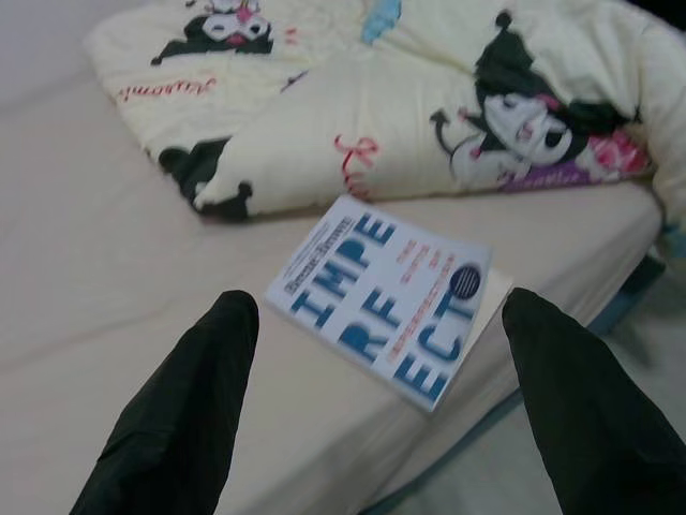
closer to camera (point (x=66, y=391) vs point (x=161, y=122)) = point (x=66, y=391)
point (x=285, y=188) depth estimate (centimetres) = 47.0
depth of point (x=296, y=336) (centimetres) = 42.7
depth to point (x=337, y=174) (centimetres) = 45.8
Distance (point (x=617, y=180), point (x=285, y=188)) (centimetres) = 36.4
